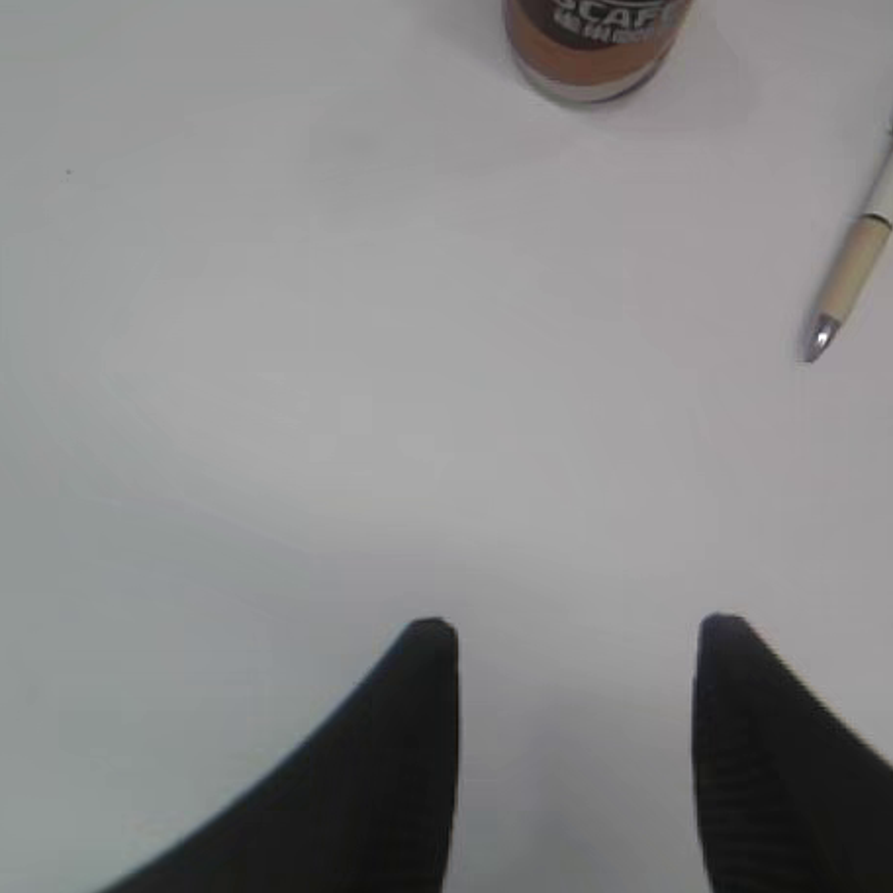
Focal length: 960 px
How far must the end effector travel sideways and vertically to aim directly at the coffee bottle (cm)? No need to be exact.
Right: 0 cm, then up: 8 cm

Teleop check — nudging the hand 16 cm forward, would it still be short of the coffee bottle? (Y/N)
Y

